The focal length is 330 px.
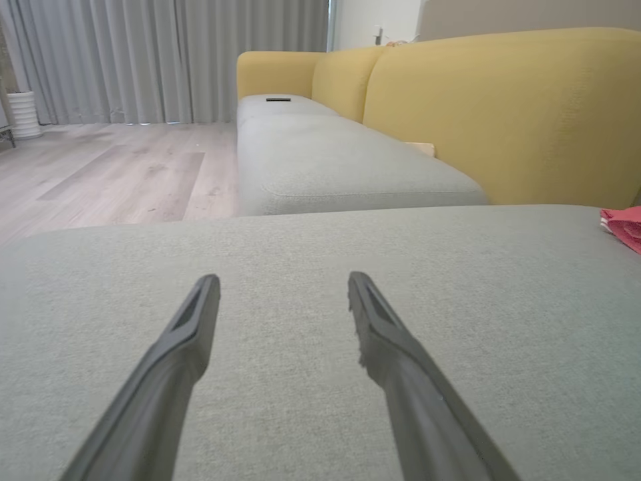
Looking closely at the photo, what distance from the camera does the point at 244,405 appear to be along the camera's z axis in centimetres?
20.3

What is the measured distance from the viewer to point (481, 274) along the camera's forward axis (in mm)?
354

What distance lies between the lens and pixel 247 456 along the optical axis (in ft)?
0.586

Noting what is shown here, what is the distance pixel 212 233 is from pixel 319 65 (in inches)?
98.80

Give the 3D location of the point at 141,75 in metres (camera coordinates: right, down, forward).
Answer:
(-1.808, -1.689, 3.151)

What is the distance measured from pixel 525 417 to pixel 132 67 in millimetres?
3978

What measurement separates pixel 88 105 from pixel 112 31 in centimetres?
77.1

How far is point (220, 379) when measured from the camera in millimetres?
217

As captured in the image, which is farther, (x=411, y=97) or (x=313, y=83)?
(x=313, y=83)

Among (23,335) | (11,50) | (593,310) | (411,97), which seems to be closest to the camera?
(23,335)

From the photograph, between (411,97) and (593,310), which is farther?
(411,97)

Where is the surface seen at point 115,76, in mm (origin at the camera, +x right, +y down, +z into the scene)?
(-2067, -1669, 3093)

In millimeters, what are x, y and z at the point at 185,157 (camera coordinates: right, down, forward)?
(-919, -568, 2161)

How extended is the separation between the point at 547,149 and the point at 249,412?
801 millimetres

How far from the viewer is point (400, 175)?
78.4 cm

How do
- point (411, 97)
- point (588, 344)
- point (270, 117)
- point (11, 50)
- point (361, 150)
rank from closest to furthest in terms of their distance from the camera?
point (588, 344) < point (361, 150) < point (411, 97) < point (270, 117) < point (11, 50)

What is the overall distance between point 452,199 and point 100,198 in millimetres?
1499

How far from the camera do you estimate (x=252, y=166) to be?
89.0 cm

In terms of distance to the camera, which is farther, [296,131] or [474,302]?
[296,131]

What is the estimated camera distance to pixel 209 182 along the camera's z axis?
1754mm

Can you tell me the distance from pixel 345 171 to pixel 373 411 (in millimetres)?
620

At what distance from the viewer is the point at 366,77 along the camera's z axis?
167.0cm

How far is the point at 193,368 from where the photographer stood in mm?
75
